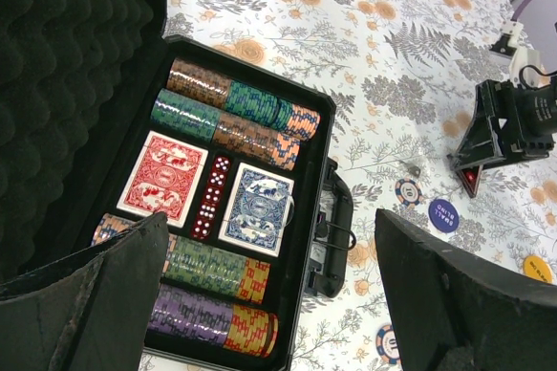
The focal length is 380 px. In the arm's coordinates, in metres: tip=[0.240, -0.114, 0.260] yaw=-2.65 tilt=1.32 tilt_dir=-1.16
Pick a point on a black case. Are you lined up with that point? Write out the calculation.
Black case: at (69, 18)
Spot straight below the gripper: (196, 293)
Offset right in the picture: about -0.115 m
Offset up in the picture: about 0.151 m
Picture right, in the arm's axes = (cos(yaw), sin(yaw)) = (cos(-2.65), sin(-2.65)) = (-0.882, -0.472)
Picture up, in the arm's axes = (-sin(yaw), cos(yaw)) = (0.472, -0.882)
Move = offset right * picture right + offset up * picture up = -0.115 * (-0.882, -0.472) + 0.151 * (0.472, -0.882) = (0.173, -0.079) m
Goal = tip + move = (0.240, -0.114) + (0.173, -0.079) = (0.413, -0.193) m
Length of the move = sqrt(0.173^2 + (-0.079)^2) = 0.190 m
Lined up (within 0.02 m)? 0.190 >= 0.02, so no
